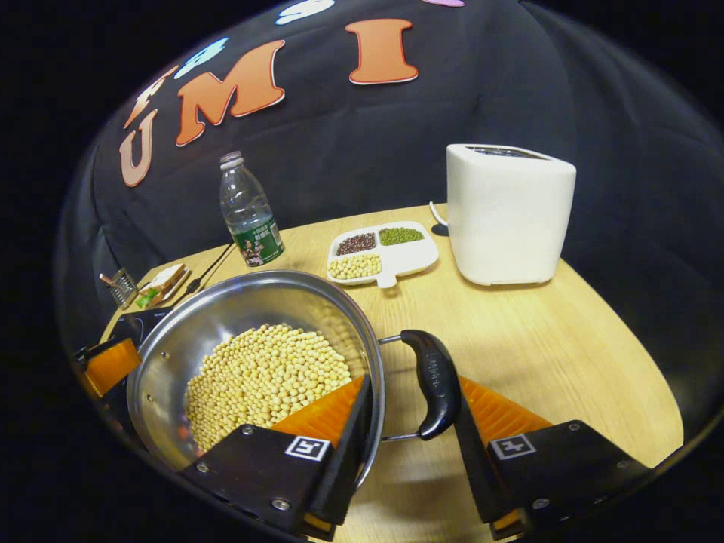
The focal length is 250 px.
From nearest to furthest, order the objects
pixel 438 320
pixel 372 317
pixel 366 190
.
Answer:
pixel 438 320 < pixel 372 317 < pixel 366 190

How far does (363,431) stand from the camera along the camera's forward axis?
0.302 feet

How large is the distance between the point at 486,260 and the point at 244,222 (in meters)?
0.270

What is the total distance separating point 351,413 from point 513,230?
209mm

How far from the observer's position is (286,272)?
0.213 meters

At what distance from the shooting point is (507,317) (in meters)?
0.193

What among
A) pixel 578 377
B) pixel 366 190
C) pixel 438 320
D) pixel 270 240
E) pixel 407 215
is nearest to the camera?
pixel 578 377

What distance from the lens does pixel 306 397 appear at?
161 millimetres

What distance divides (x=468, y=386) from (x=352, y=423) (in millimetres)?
68

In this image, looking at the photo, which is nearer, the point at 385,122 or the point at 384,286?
the point at 384,286

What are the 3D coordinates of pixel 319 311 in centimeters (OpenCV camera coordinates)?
(-3.7, 3.8, 20.1)

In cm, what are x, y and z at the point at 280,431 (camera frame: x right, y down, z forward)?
(-4.0, 7.7, 7.9)

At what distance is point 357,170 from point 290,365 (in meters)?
0.509

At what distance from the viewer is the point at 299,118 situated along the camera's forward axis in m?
0.451

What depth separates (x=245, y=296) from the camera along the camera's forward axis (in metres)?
0.227

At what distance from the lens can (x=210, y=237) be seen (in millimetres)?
634

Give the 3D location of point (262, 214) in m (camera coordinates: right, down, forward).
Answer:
(-0.122, -0.077, 0.268)

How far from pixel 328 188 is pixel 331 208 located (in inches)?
2.33

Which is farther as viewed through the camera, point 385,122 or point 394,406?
point 385,122

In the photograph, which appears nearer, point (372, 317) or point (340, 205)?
point (372, 317)

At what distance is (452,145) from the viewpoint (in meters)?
0.287

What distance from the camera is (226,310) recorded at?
0.754 ft

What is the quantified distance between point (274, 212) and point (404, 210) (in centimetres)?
34.6
